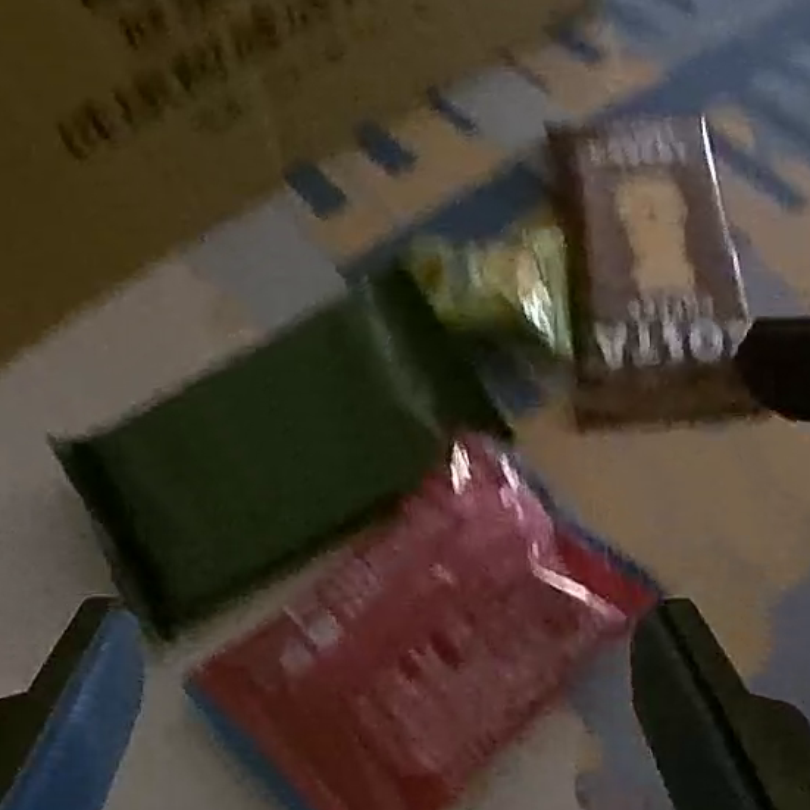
What's the overall length of the red snack packet located at <450, 626>?
Answer: 7.5cm
How far away does the brown Costa biscuit bar sit from the point where this was shot?
Answer: 20.9cm
the depth at the dark green packet located at <253, 468>?
Answer: 18.6cm
Tell me the width of the red snack packet located at <450, 626> in the real world.
Answer: 4.7cm
